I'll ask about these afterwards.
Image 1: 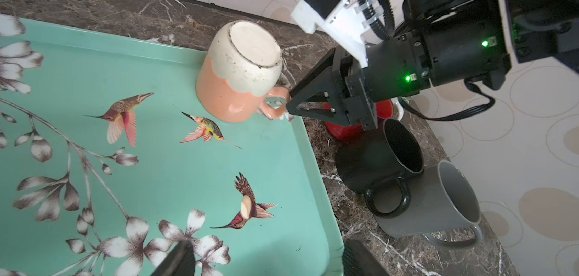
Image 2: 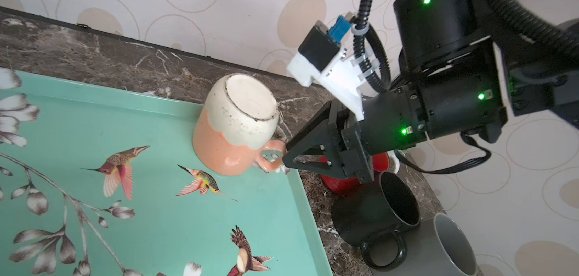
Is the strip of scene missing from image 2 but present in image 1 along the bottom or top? bottom
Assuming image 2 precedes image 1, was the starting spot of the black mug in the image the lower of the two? yes
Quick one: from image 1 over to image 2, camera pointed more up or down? up
